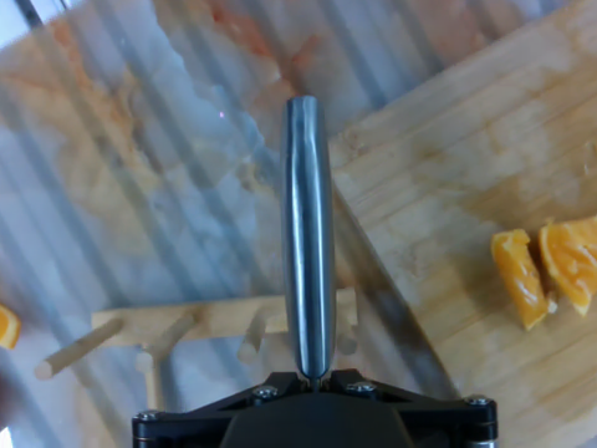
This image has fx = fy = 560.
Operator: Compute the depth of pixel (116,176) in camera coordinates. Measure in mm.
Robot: 341 millimeters, roughly.
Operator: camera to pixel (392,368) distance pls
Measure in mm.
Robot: Roughly 339 millimeters.
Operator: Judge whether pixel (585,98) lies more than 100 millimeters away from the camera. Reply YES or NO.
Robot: YES
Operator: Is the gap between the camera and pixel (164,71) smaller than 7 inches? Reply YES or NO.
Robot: NO
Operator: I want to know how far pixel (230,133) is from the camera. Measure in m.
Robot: I'd estimate 0.341 meters.
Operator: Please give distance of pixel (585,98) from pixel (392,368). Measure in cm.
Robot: Best guess: 19.6 centimeters.
